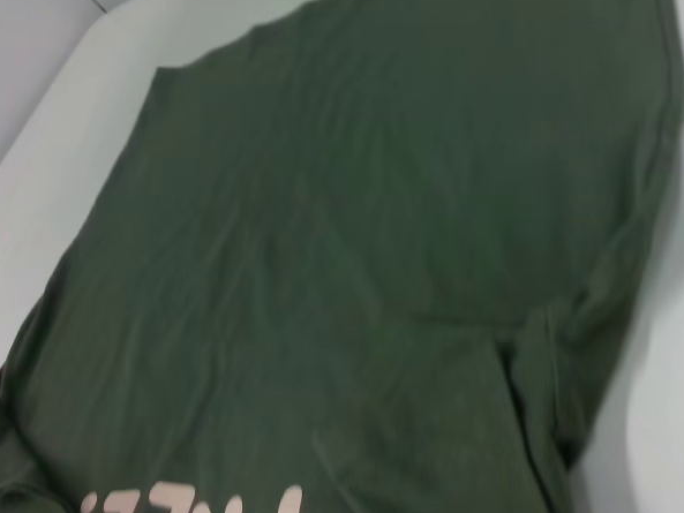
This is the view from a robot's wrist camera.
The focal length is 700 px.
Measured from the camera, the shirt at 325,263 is 41.4cm away.
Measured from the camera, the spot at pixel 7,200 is 84.2cm away.
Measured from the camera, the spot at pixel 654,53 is 36.0cm away.
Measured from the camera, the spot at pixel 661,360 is 26.4cm away.
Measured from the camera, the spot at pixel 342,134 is 49.2cm away.
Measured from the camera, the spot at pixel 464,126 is 41.6cm away.
